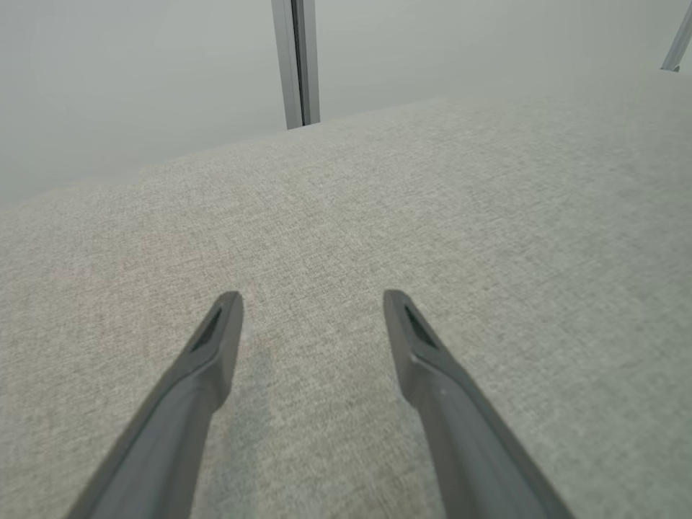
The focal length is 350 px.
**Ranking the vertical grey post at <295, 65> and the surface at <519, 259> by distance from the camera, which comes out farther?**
the vertical grey post at <295, 65>

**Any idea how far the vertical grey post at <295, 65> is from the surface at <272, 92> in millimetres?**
56 mm

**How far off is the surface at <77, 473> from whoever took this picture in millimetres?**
90 mm

